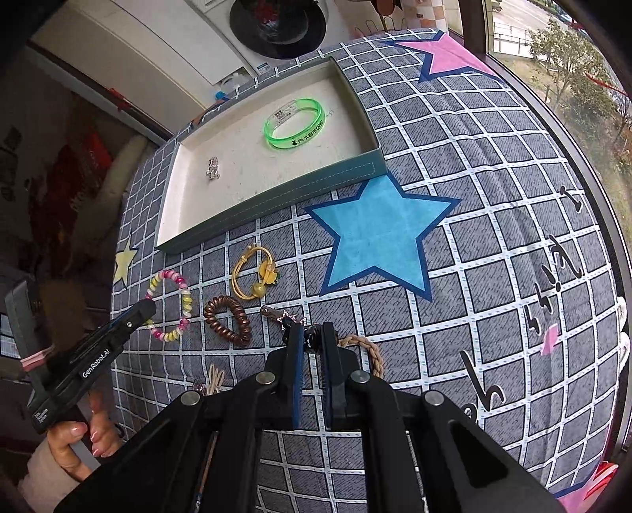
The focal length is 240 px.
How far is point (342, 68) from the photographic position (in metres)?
0.265

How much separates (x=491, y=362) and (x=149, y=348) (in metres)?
0.404

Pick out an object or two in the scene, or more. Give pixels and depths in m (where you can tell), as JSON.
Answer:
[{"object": "small dark ornament", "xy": [314, 342]}, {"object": "yellow hair tie", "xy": [255, 276]}, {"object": "beige elastic", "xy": [215, 379], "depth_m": 0.224}, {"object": "silver star clip", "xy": [284, 316]}, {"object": "brown coil tie", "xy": [229, 320]}, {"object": "braided bracelet", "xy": [369, 349]}]

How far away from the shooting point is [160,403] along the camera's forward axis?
257mm

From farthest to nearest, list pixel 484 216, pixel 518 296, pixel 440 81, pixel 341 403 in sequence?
pixel 440 81
pixel 484 216
pixel 518 296
pixel 341 403

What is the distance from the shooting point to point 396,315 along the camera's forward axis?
17.1cm

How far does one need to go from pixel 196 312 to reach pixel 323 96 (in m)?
0.313

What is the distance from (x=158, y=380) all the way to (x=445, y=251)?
370 mm

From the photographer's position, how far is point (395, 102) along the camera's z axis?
214 mm

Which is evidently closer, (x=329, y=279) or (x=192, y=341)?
(x=329, y=279)

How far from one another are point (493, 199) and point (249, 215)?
230mm

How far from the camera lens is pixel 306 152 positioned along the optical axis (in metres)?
0.240

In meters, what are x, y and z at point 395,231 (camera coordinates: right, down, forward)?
(0.069, -0.030, 0.186)

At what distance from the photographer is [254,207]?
226 mm

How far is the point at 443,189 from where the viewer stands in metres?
0.175

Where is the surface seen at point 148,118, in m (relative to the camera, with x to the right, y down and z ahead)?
(-0.766, -0.717, 0.798)

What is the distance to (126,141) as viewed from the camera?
3.047 ft

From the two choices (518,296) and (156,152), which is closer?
(518,296)
